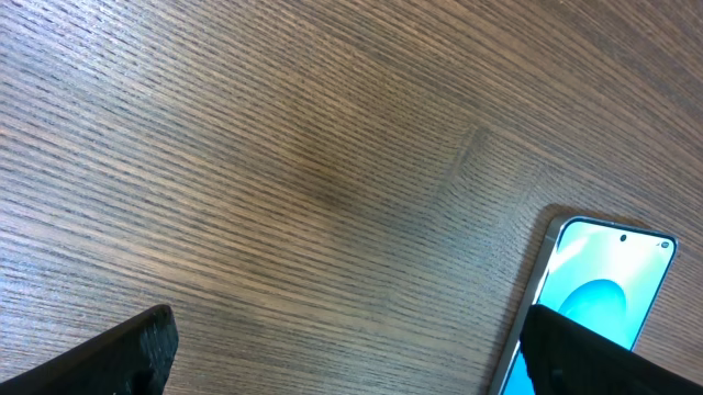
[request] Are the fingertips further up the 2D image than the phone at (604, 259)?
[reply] no
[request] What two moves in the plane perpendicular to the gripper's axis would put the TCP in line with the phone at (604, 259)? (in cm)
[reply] 11.4 cm right and 2.2 cm down
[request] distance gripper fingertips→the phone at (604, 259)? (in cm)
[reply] 13.1 cm
